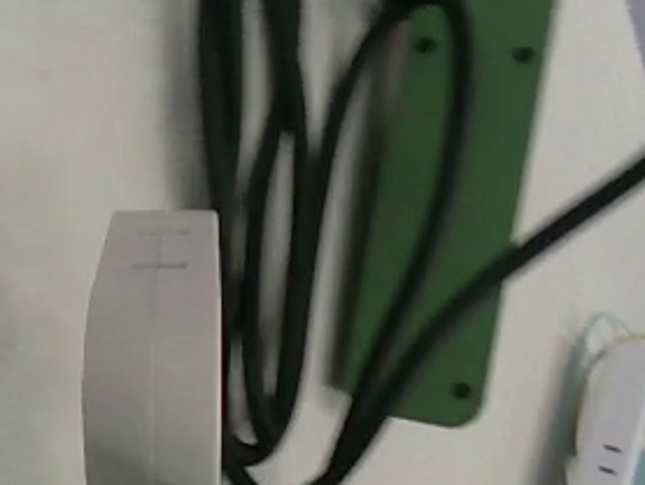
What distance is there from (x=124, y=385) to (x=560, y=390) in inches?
19.09

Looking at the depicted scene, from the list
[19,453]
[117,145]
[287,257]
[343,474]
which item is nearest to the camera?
[19,453]

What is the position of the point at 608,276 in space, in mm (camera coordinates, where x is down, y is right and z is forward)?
(24, 190, 634)

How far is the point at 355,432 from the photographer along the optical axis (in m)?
0.251

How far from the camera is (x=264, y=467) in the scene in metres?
0.283

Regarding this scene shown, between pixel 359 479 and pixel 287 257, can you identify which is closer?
pixel 287 257

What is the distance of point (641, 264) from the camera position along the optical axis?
712mm

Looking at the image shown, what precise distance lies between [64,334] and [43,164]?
0.040 meters

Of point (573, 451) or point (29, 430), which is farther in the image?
point (573, 451)

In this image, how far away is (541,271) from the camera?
51.0cm

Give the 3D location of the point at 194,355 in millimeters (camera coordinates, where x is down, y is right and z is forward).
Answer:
(14, -16, 109)

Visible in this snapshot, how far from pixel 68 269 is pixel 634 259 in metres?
0.559

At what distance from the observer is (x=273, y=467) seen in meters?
0.288

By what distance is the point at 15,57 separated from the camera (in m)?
0.194

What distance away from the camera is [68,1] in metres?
0.207

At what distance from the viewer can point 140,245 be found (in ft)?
0.408

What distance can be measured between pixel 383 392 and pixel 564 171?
0.315 m

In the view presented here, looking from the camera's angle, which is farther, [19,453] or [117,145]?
[117,145]

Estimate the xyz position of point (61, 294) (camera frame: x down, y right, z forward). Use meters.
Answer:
(0.012, -0.061, 0.207)

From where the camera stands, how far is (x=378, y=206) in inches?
12.47

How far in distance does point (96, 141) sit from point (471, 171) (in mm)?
141

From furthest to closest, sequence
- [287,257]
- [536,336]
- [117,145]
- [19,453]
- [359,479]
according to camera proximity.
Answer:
[536,336] → [359,479] → [287,257] → [117,145] → [19,453]

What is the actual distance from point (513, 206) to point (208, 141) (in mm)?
117
